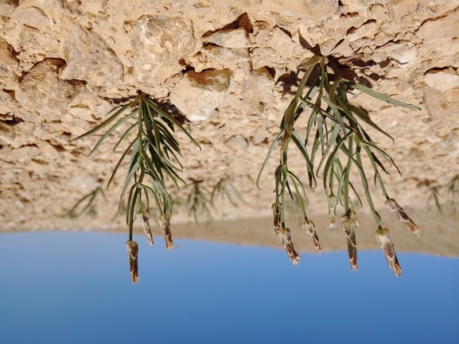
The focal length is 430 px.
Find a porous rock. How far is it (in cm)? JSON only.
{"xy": [160, 46], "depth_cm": 18.0}
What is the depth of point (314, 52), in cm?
19.5
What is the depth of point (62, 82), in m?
0.196
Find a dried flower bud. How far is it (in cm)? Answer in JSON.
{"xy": [350, 241], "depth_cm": 16.6}
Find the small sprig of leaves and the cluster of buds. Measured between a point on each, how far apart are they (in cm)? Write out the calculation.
Small sprig of leaves: at (332, 151), depth ≈ 17.8 cm
Cluster of buds: at (149, 240), depth ≈ 18.8 cm
Offset across the image ≈ 8.8 cm
Depth offset = 18.8 - 17.8 = 1.0 cm
Distance = sqrt(offset across the image^2 + depth offset^2) = sqrt(8.8^2 + 1.0^2) = 8.9 cm
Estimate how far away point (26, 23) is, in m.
0.171
